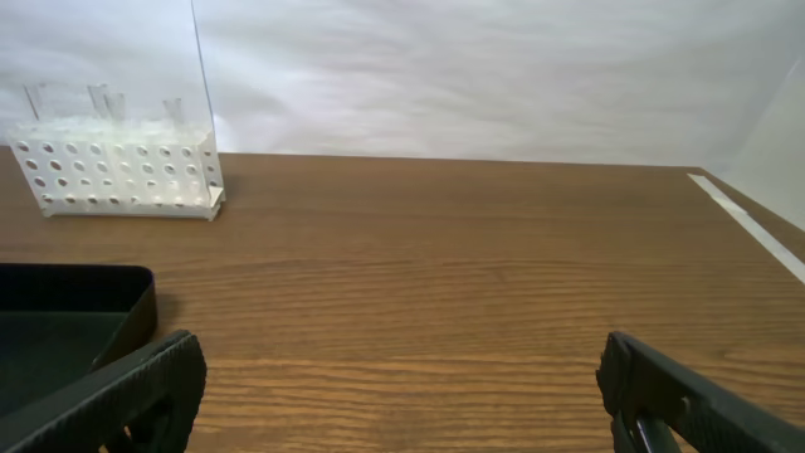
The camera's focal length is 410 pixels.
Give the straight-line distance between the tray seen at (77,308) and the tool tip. roughly 33.8 centimetres
